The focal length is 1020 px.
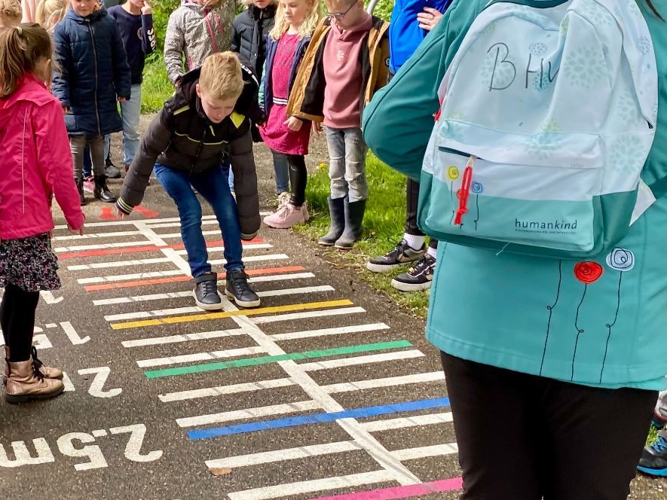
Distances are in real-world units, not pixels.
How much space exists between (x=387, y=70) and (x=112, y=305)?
230cm

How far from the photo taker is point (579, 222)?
1956mm

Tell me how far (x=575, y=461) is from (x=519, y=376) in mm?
205

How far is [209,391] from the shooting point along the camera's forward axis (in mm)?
4676

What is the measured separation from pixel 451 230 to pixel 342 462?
7.42 ft

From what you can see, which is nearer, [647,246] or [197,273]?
[647,246]

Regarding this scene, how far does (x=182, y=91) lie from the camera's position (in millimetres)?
5575

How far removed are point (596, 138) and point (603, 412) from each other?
0.58m

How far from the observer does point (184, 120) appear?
18.2 ft

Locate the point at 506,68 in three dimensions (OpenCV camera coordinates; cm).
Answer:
(33, -35, 198)

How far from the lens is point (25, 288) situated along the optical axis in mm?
4287

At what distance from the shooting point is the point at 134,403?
4503mm

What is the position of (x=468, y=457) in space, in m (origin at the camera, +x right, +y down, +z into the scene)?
(0.29, 0.45, 2.32)

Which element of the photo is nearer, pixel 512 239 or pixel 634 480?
pixel 512 239

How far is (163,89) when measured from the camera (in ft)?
39.1

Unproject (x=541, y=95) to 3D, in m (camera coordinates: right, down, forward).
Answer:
(0.39, -0.29, 1.97)

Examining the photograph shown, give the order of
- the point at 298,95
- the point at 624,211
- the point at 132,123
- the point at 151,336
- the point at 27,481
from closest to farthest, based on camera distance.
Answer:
the point at 624,211
the point at 27,481
the point at 151,336
the point at 298,95
the point at 132,123

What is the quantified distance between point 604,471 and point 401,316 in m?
3.60

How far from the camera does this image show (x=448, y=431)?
14.6 feet

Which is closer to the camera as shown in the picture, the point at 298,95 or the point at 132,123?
the point at 298,95

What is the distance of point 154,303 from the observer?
5.80 metres

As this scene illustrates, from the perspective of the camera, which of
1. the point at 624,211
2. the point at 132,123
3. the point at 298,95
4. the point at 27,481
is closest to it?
the point at 624,211

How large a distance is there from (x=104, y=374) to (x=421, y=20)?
250 cm
